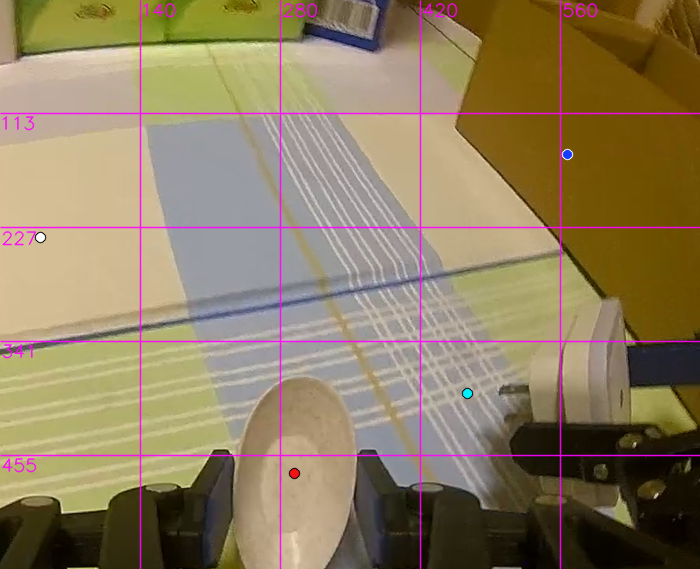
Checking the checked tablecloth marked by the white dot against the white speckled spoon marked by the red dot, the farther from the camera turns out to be the checked tablecloth.
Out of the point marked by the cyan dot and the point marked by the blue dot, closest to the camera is the point marked by the cyan dot.
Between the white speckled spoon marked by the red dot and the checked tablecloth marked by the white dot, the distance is 20.3 cm.
